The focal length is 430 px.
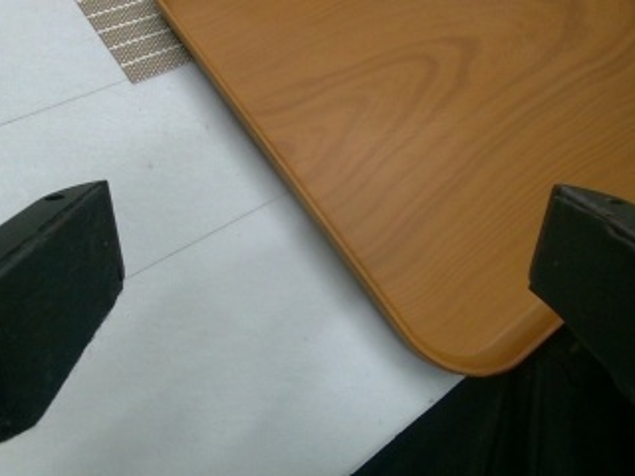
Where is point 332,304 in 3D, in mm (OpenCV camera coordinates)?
(6, 28, 179)

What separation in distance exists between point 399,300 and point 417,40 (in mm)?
155

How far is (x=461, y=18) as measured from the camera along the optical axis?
0.262m

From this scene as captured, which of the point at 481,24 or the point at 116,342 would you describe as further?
the point at 481,24

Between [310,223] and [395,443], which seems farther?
[310,223]

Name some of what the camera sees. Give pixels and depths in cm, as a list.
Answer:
- wooden tray (431, 149): 21.7 cm

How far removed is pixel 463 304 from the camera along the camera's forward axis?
186 mm

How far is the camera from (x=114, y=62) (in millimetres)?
208

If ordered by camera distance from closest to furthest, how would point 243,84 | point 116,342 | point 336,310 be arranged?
1. point 116,342
2. point 336,310
3. point 243,84

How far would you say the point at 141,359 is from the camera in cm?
15.5

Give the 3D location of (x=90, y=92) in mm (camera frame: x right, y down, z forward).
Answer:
(-108, -69, 198)

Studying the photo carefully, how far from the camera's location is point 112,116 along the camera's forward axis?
0.195 metres

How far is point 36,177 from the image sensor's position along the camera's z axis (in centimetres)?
17.5

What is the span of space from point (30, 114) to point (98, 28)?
60 millimetres

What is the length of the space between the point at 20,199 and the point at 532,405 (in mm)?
223

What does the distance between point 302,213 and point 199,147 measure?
5.7cm

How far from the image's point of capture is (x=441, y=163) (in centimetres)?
21.4

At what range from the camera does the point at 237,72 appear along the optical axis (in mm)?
214
